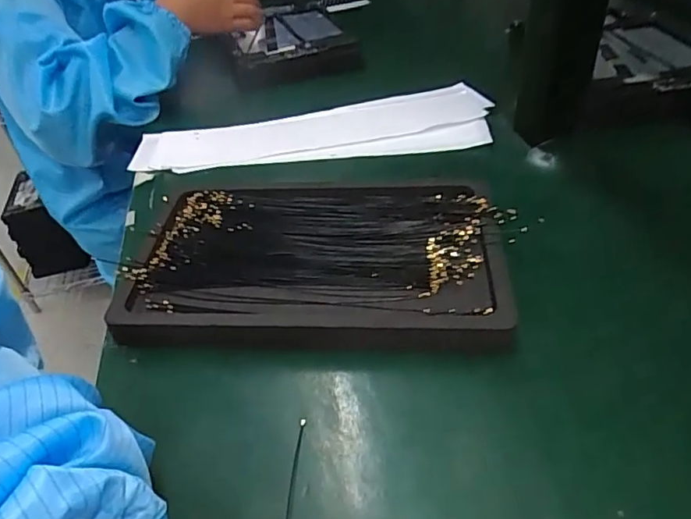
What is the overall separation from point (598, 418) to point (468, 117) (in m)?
0.310

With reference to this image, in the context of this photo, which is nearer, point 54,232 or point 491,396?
point 491,396

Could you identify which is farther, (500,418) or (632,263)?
(632,263)

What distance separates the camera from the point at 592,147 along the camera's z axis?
1.575 feet

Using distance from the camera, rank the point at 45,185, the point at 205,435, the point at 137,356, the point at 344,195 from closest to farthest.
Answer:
the point at 205,435
the point at 137,356
the point at 344,195
the point at 45,185

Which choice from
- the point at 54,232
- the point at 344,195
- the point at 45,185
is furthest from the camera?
the point at 54,232

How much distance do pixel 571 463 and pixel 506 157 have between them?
0.271m

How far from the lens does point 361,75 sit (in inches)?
25.93

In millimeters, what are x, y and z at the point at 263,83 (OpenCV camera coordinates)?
(-100, -212, 649)

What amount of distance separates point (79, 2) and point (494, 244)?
0.603m

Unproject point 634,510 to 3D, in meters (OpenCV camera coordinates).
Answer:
(0.127, 0.110, 0.241)

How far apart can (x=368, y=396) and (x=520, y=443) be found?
8.1cm

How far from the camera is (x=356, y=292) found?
13.54 inches

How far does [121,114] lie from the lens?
57.2 centimetres

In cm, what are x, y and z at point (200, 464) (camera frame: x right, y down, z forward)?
(-7.5, 10.6, 27.3)

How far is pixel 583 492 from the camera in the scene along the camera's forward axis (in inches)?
9.81

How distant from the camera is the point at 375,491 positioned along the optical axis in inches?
10.12

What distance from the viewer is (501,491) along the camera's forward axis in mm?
251

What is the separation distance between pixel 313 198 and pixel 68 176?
52.5cm

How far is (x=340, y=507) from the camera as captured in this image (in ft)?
0.822

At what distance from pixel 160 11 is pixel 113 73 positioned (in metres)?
0.089

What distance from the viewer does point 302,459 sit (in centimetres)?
27.1
